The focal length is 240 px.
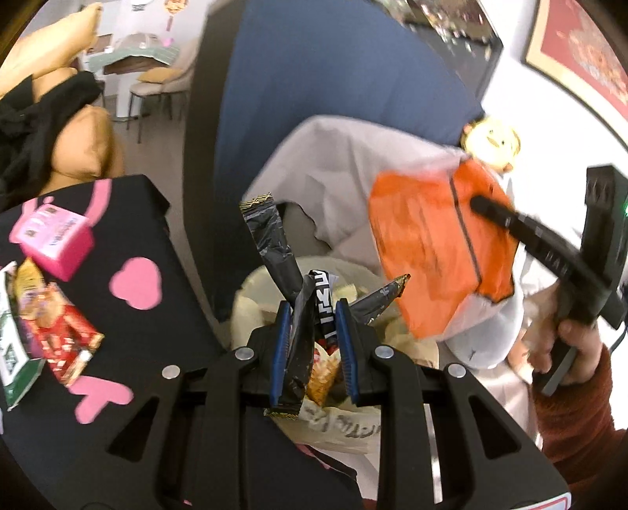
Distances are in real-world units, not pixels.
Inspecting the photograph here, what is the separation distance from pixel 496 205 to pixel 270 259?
179mm

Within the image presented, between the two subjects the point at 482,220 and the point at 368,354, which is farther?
the point at 482,220

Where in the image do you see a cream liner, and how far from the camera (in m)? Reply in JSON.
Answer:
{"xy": [251, 298], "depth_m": 0.252}

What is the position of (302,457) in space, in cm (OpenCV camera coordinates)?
(-0.8, 18.5, 15.6)

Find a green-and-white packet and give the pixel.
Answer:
(12, 365)

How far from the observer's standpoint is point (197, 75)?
1.553 ft

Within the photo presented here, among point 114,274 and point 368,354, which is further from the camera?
point 114,274

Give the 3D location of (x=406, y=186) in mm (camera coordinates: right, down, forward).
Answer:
(80, -55, 187)

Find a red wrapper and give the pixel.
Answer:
(63, 337)

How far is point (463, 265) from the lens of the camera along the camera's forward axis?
16.9 centimetres

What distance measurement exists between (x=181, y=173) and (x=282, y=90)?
1.272m

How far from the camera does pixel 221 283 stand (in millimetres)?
610

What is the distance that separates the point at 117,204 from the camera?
281mm

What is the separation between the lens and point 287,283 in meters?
0.123

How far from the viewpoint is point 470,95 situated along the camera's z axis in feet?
1.919

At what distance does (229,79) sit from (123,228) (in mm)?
264

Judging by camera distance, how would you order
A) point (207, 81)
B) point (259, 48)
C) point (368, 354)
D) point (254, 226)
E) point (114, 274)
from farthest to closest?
1. point (207, 81)
2. point (259, 48)
3. point (114, 274)
4. point (254, 226)
5. point (368, 354)

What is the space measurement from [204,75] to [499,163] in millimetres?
964

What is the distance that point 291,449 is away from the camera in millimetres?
159

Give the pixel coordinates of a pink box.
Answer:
(55,239)

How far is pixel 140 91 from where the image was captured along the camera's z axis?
1.169m
